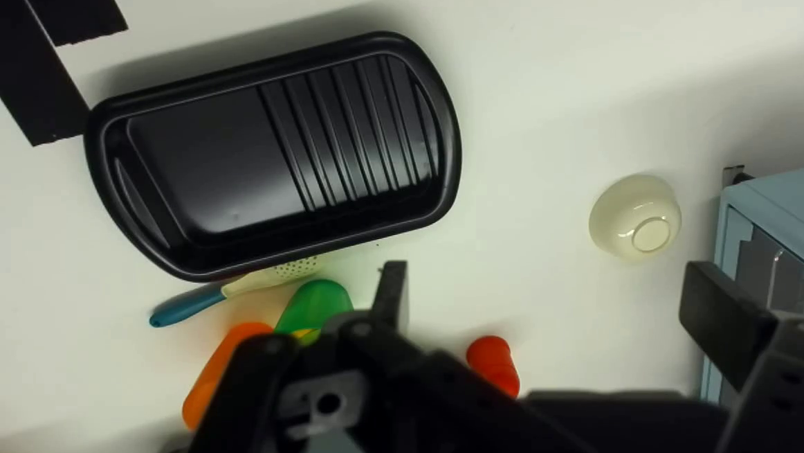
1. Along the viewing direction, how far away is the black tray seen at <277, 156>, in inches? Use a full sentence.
The distance between the lens and the black tray seen at <277, 156> is 15.3 in.
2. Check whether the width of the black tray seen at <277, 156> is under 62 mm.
no
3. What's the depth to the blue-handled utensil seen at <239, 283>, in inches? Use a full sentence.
The camera sees the blue-handled utensil seen at <239, 283> at a depth of 17.0 in.
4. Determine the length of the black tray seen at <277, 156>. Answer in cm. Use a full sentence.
The estimate for the length of the black tray seen at <277, 156> is 25.8 cm.
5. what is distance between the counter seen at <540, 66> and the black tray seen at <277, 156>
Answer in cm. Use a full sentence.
The black tray seen at <277, 156> lies at a distance from the counter seen at <540, 66> of about 21.3 cm.
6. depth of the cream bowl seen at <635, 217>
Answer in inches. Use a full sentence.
The cream bowl seen at <635, 217> sits 16.9 in from the camera.
